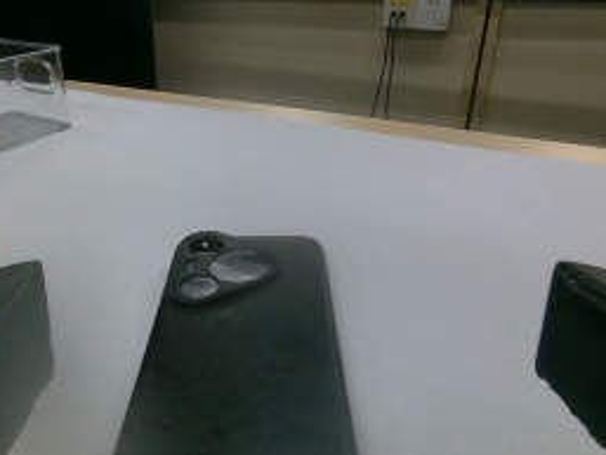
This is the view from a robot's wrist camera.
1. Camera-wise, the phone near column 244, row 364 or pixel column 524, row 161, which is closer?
the phone near column 244, row 364
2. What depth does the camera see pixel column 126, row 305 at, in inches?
about 9.3 in
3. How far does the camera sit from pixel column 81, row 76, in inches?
about 51.7 in
